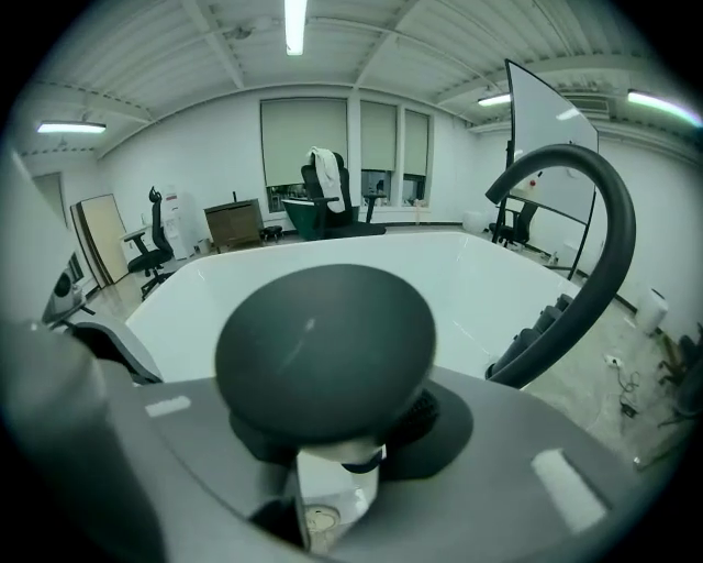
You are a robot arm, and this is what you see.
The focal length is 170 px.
Measure the point at (247,192) to the point at (502,309), straight line.
A) 14.36 m
B) 7.32 m
C) 3.73 m
D) 1.90 m
Answer:
C
Say whether the point at (247,192) sits closer to the lens than the point at (502,309) does.
A) No
B) Yes
Answer:
A
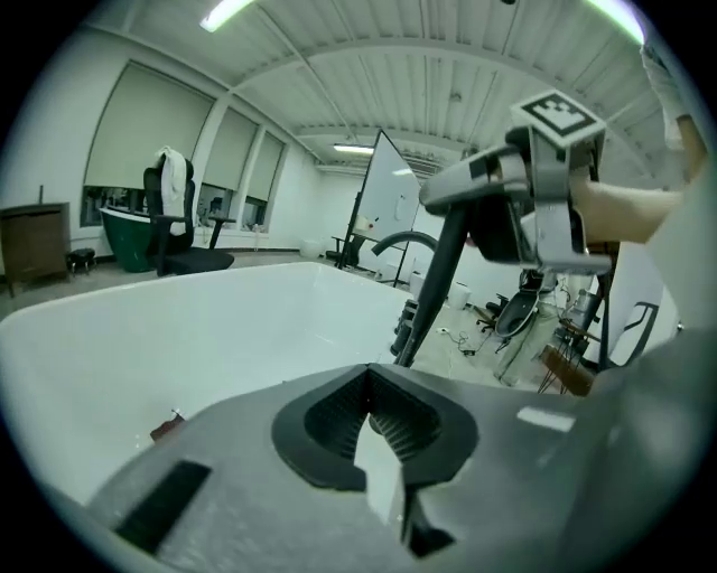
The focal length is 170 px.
Measure the point at (375,331) to the point at (476,270), straight line.
A) 7.97 m
B) 3.90 m
Answer:
B
Say whether the point at (517,272) sits closer to the lens than the point at (258,338) does.
A) Yes
B) No
Answer:
B
